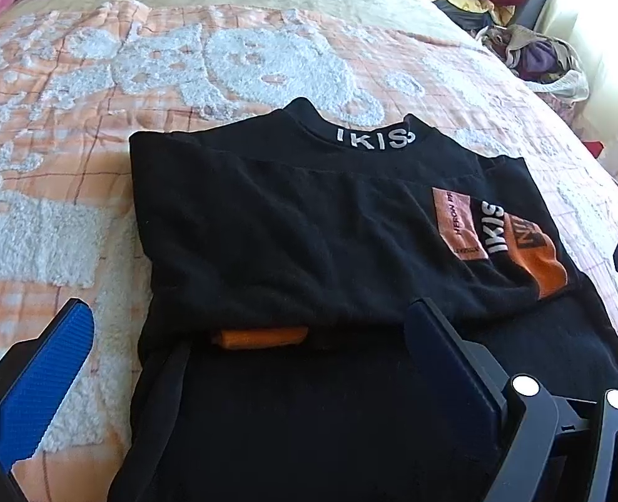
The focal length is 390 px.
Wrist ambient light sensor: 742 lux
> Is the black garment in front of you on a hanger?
No, it isn't.
> If you measured from the camera, would the surface at <104, 364> or the black shirt at pixel <310, 225> be closer?
the surface at <104, 364>
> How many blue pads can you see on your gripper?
I can see two blue pads on my gripper.
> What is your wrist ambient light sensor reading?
My wrist ambient light sensor reads 742 lux.
> Kindly provide the distance between the surface at <395, 201> and the surface at <32, 374>.
About 27.0 centimetres.
> Estimate the real-world distance between the surface at <127, 405> and the black shirt at pixel <310, 225>.
The distance is about 15.6 centimetres.
> Which has the lower depth value, the surface at <15, 122> or the surface at <127, 405>?
Should be the surface at <127, 405>.
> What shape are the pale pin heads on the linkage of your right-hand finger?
They are round.
